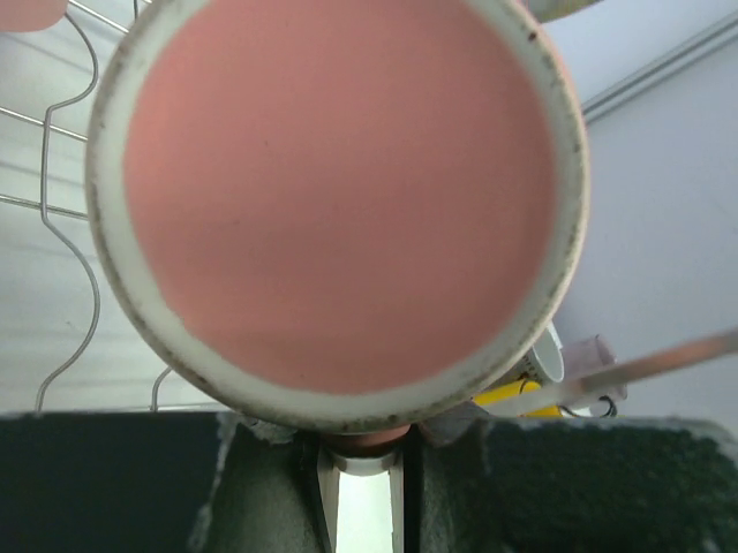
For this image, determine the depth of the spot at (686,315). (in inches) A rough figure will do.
27 in
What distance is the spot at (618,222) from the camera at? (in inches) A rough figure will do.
30 in
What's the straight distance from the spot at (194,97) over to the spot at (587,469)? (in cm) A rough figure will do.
7 cm
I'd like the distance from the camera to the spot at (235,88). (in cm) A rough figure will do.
7 cm
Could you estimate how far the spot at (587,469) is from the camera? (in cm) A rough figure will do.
3 cm
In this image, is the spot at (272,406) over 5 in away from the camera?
No
